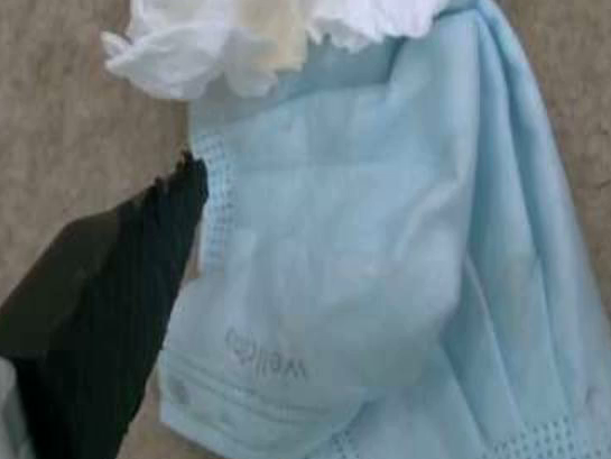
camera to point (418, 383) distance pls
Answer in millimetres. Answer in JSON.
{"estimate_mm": 126}
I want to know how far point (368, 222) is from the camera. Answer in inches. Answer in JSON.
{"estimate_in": 5.0}
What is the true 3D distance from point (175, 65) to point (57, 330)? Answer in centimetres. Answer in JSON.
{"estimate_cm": 6.2}
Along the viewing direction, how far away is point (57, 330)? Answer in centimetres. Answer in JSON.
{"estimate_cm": 8.1}
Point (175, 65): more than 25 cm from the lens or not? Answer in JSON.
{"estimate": false}
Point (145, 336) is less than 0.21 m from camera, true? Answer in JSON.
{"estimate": true}
